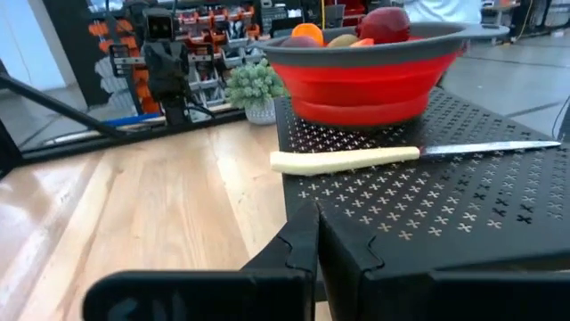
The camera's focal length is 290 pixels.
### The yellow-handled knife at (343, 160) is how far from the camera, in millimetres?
~214 mm

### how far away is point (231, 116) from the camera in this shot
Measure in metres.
~0.751 m

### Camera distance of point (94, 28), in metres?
~2.244 m

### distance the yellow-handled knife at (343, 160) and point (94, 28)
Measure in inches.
~108.7 in

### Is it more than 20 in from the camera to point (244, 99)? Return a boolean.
True

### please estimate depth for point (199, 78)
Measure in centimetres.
~223.3 cm

